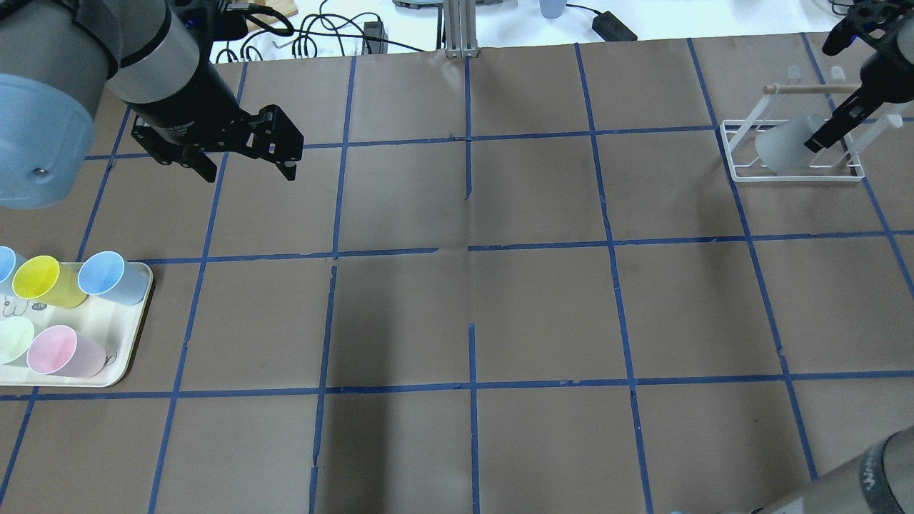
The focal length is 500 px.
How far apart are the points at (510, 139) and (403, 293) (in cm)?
37.2
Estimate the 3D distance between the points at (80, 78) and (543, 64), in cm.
91.4
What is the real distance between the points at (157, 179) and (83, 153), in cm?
80.9
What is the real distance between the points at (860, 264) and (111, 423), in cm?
124.8
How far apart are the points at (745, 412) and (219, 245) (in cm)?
91.7
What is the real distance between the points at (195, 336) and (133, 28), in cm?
62.8
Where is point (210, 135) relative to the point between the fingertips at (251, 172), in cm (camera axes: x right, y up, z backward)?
1.5, 1.2, 12.3
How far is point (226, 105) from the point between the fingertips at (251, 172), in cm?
13.2
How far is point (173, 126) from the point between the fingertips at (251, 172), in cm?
14.5
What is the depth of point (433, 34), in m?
1.213
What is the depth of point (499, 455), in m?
0.742
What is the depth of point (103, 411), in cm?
80.0
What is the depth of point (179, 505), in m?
0.738
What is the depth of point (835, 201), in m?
0.883
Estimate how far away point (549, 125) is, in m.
0.985
